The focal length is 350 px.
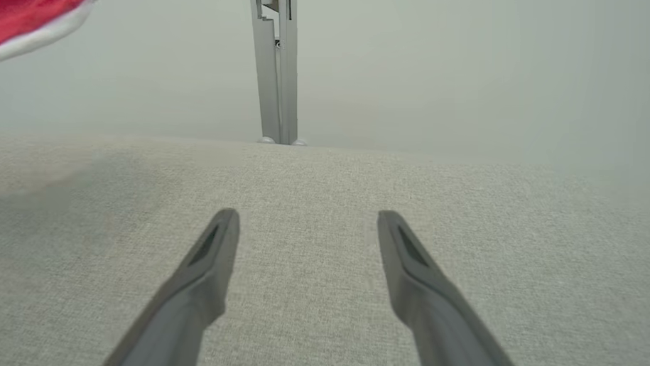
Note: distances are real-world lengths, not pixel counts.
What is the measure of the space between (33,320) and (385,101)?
608 mm

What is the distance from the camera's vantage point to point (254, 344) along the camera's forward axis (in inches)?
7.43

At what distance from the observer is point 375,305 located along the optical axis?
8.43 inches

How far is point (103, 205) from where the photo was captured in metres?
0.29

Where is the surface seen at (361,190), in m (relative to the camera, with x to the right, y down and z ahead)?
(0.034, 0.007, 0.326)

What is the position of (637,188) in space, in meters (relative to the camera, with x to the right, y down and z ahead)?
(0.308, 0.006, 0.362)

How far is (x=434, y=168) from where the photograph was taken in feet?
1.23

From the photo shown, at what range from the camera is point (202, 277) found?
7.8cm

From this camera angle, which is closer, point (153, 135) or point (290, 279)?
point (290, 279)

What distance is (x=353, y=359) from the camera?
18.5 cm

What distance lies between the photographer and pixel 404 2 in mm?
586

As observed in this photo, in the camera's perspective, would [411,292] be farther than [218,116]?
No

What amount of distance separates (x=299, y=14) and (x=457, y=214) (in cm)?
47.0

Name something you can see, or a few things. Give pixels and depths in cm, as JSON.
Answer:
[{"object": "grey post", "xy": [268, 43], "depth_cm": 63.7}]

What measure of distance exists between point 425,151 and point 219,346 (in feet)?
1.99

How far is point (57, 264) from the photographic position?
0.23m

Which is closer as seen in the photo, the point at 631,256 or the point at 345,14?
the point at 631,256

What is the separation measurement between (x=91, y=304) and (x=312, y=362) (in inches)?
5.54
